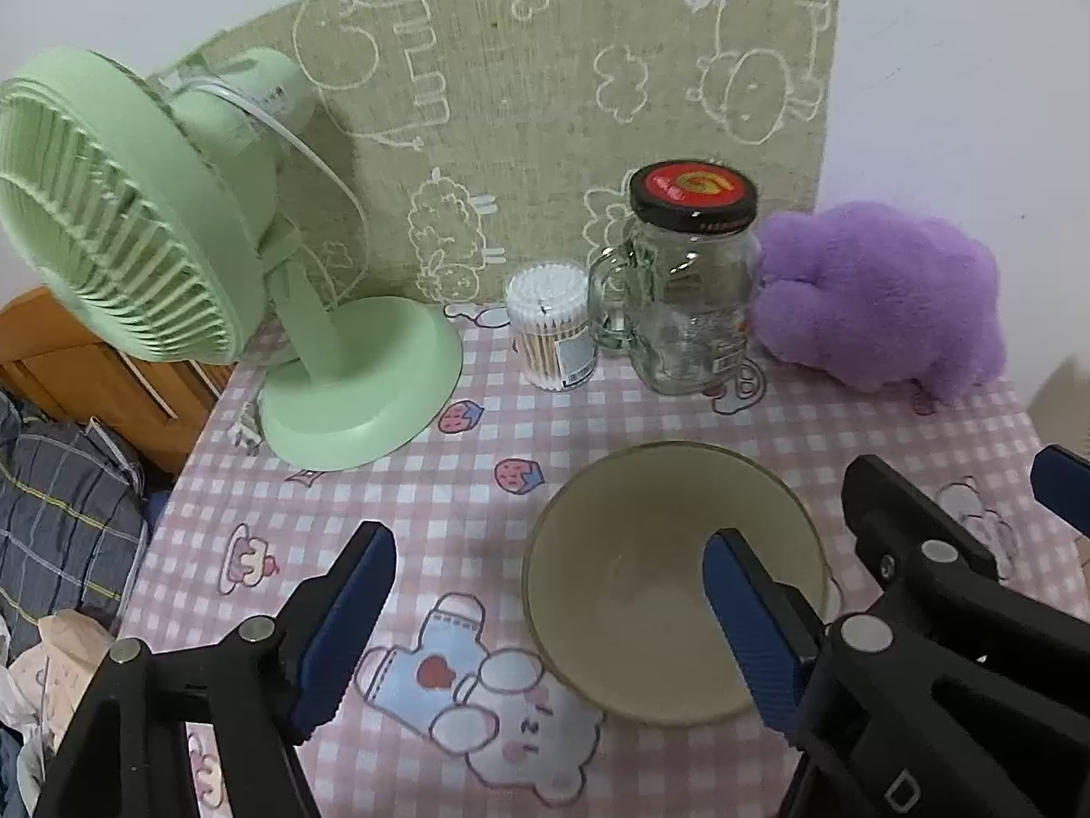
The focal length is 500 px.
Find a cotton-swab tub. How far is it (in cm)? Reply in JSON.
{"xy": [552, 327], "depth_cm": 30.4}
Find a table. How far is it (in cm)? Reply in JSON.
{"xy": [412, 505], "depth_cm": 30.1}
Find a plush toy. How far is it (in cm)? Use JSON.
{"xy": [878, 310], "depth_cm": 27.5}
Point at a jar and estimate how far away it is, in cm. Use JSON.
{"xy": [692, 294], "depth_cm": 26.3}
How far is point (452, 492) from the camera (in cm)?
30.5
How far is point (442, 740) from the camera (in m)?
0.206
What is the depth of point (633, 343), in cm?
31.7
